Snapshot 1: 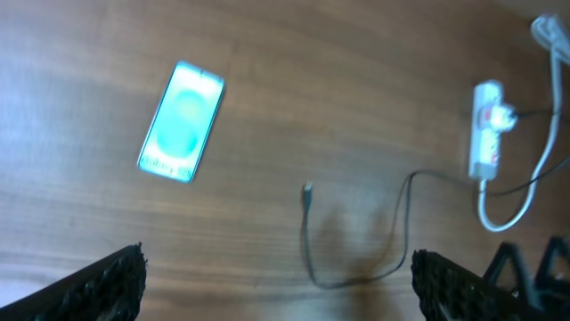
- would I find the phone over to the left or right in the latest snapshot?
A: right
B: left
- B: left
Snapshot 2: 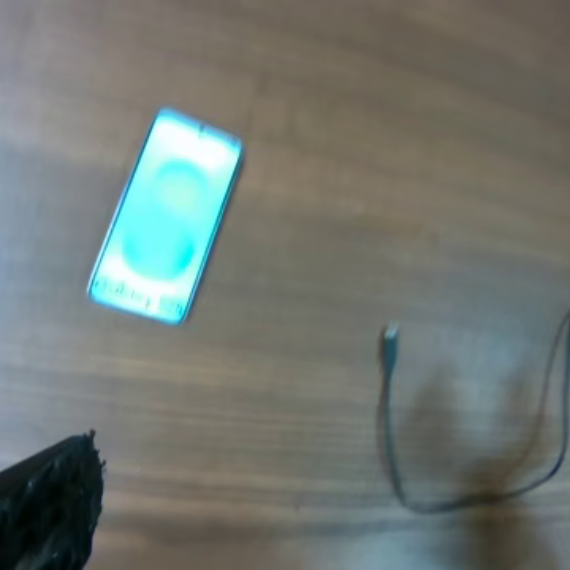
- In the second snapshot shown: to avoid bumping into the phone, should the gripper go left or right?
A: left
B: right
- B: right
